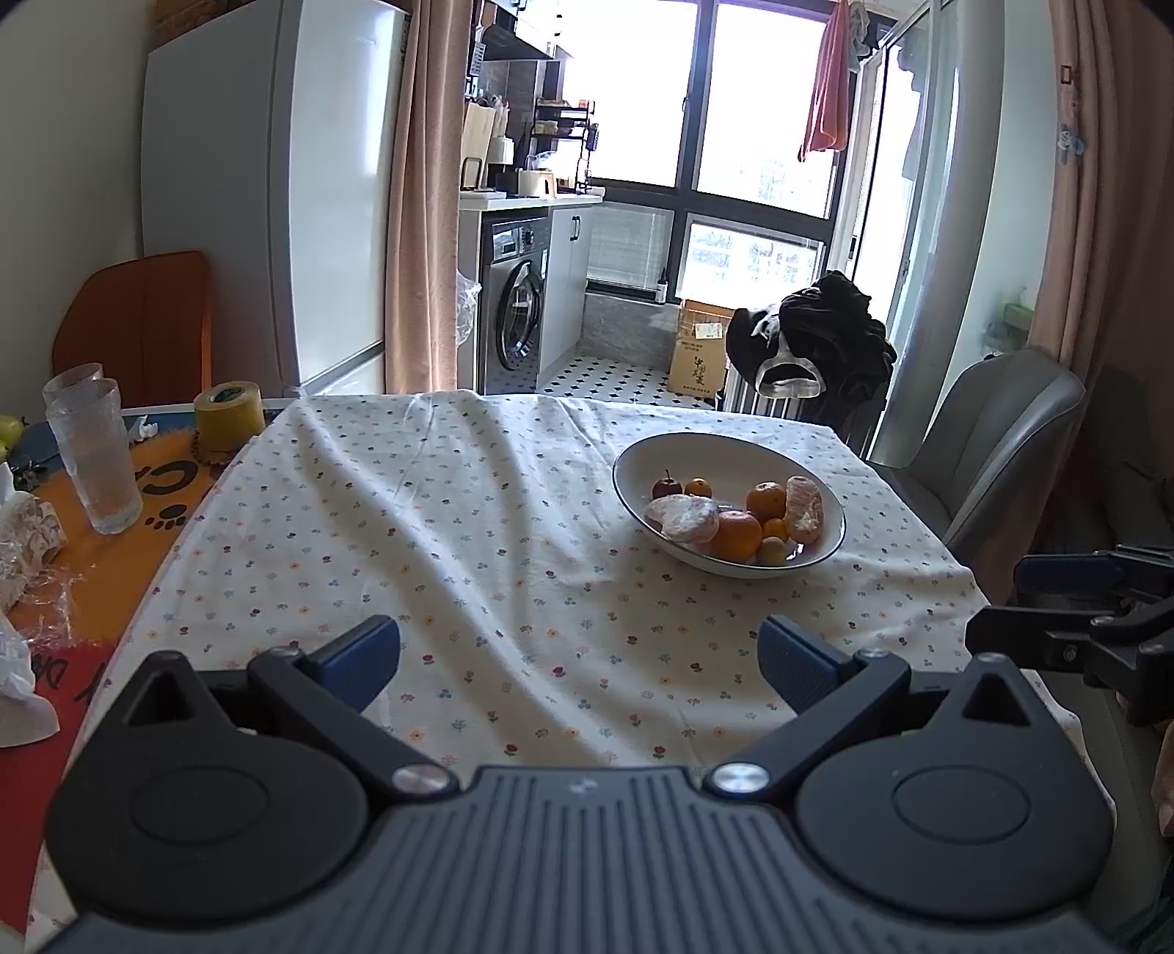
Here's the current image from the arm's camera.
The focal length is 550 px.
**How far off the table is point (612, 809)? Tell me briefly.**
Relative to the table, the height of point (612, 809) is 8.4 inches.

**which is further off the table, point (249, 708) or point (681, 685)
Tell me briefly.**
The one that's higher is point (249, 708).

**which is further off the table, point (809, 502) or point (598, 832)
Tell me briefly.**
Of point (809, 502) and point (598, 832), point (598, 832) is higher.

